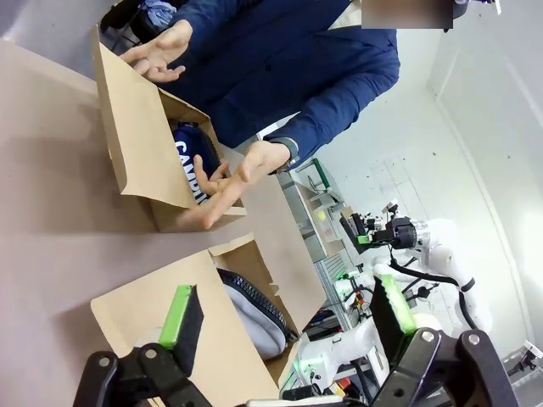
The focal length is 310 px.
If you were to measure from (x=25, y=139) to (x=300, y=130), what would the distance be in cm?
45.3

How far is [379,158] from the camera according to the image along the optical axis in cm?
328.0

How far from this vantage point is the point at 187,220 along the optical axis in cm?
46.2

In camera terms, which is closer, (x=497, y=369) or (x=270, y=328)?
(x=497, y=369)

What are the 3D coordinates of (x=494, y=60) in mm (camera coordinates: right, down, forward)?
(2037, -1349, 2050)

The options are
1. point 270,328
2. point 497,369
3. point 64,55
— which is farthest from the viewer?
point 64,55

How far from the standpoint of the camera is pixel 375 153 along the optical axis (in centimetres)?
329.8

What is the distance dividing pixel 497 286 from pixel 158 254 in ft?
11.573

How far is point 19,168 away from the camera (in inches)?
10.52

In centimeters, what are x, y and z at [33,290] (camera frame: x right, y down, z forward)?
(-23.9, 8.3, 23.5)

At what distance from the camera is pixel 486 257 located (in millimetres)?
2747

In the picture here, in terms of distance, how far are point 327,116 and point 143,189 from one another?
0.424m

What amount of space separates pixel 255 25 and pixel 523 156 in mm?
2870

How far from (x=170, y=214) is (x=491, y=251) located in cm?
345.0

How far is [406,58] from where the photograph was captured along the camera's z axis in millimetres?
2714

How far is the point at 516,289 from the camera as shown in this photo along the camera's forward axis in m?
2.552

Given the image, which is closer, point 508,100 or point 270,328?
point 270,328

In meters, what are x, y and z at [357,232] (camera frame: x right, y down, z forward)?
(0.243, 0.070, 0.845)

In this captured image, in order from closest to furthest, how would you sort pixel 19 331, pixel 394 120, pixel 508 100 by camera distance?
pixel 19 331 < pixel 508 100 < pixel 394 120

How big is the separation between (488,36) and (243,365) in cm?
310.3

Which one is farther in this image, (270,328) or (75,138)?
(270,328)

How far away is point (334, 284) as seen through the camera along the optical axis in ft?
6.970

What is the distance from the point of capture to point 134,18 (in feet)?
5.416
